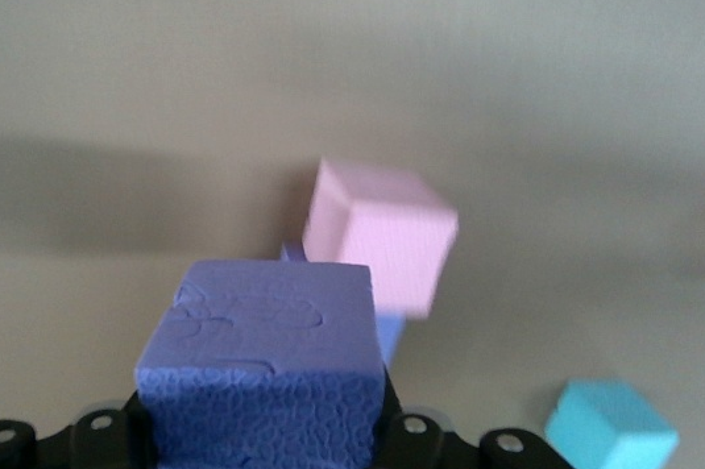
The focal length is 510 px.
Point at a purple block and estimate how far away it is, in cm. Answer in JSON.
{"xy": [261, 374], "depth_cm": 12.0}
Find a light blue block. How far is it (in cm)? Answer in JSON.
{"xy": [604, 427], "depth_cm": 39.3}
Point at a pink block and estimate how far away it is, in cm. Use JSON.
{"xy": [377, 219], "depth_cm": 24.5}
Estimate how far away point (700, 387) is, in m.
0.473
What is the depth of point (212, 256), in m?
0.316
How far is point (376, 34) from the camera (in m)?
0.278
